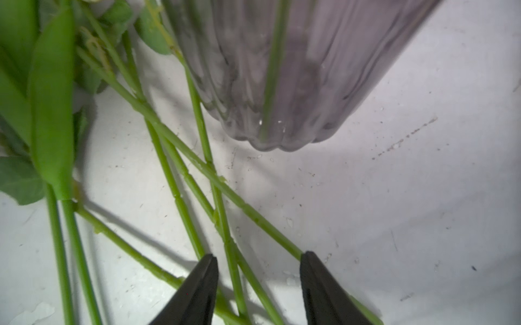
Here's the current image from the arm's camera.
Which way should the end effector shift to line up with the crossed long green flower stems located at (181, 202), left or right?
Hmm, left.
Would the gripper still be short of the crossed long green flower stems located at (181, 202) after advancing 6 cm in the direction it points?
No.
